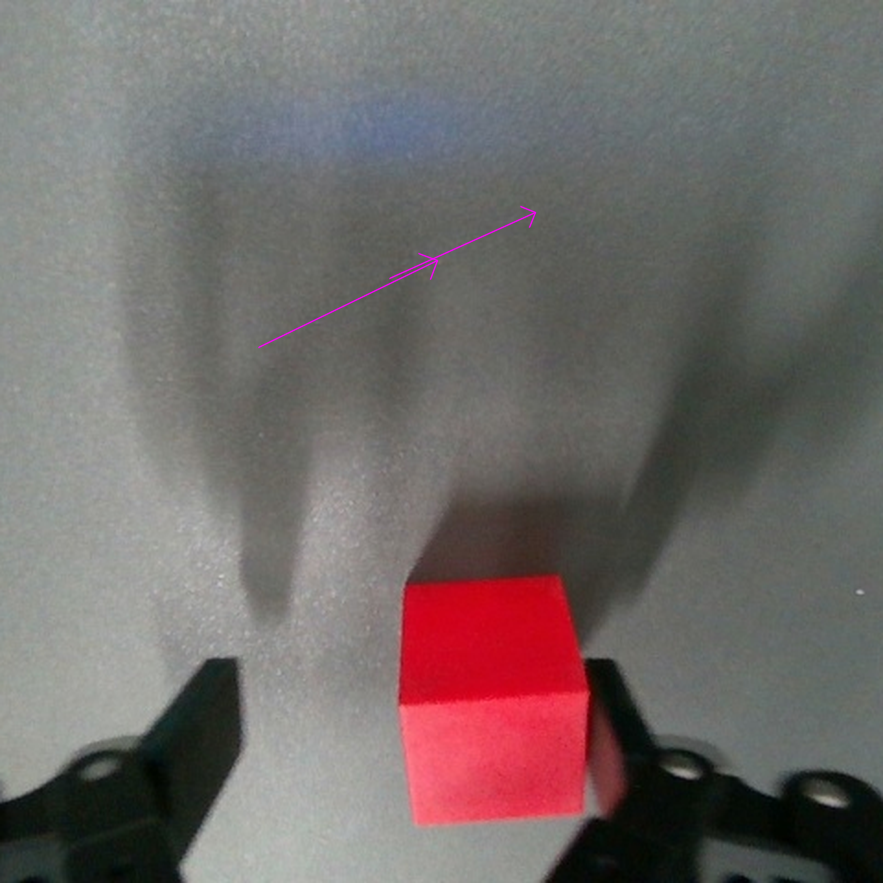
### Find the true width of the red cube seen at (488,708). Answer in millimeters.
33 millimetres

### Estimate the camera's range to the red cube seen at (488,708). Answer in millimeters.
126 millimetres

